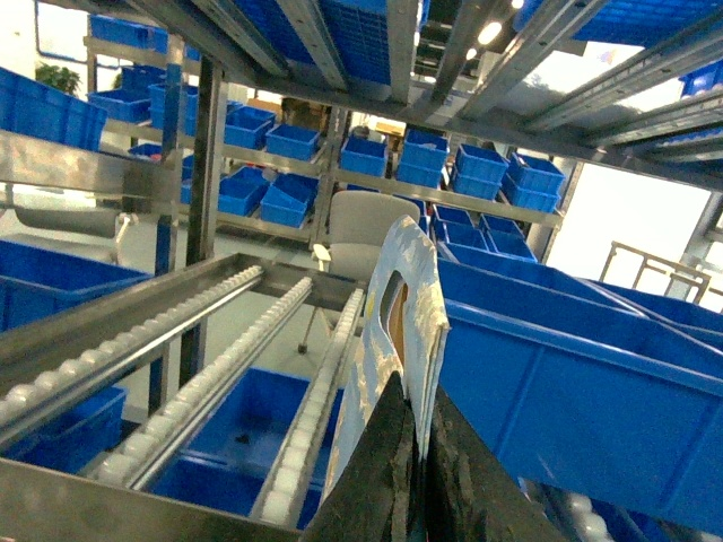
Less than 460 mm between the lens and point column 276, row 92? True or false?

False.

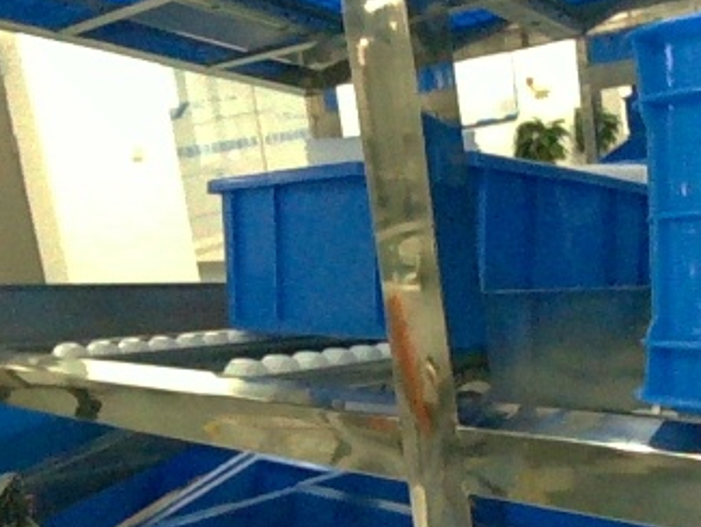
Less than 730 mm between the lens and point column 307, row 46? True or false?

False.

